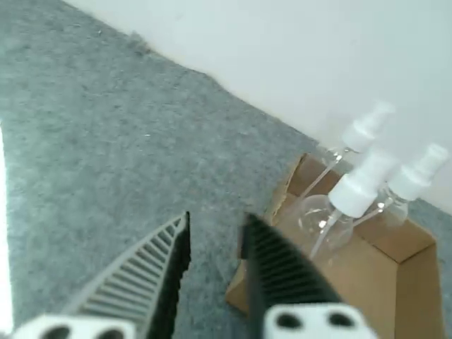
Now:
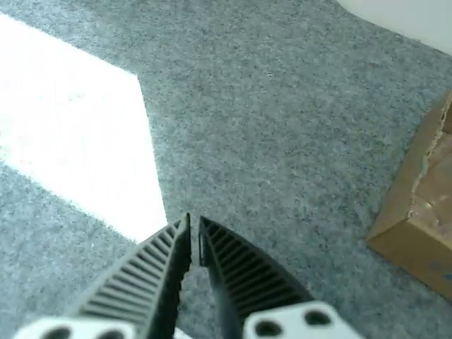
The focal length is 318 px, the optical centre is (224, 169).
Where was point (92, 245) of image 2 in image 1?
out of view
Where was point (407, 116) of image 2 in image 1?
[268, 181]
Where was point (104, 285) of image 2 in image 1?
on the gripper
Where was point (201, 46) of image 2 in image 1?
[80, 102]
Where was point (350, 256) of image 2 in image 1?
[210, 312]
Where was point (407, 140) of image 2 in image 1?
[266, 201]
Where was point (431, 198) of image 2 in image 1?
hidden
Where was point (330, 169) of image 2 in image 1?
[197, 227]
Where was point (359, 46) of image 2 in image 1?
[231, 118]
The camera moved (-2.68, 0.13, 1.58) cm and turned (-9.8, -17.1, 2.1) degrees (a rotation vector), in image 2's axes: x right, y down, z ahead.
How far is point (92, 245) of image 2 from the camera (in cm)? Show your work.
Match in image 1: out of view, so can't triangulate
Estimated depth: about 22.6 cm
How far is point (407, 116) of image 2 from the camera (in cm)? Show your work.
Match in image 1: (268, 181)
Lens distortion: small
With the camera's turn undone = (268, 181) rotated by (9.8, 17.1, -2.1) degrees = (373, 121)
Shift in x = 373 - 407 = -34 px
Pixels from centre = 373 - 224 = 149 px
Depth = (focal length * move right - pixels from centre * move ahead) / shift = (318 * (-2.68) - 149 * 1.58) / (-34) = (-852.24 - 235.42) / (-34) = -1087.66 / (-34) = 32.0 cm
